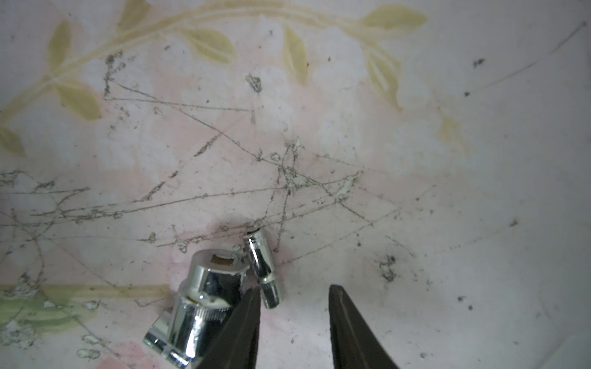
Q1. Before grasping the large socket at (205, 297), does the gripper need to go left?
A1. yes

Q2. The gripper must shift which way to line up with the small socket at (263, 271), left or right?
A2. left

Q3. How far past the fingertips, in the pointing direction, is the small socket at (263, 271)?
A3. 0.011 m

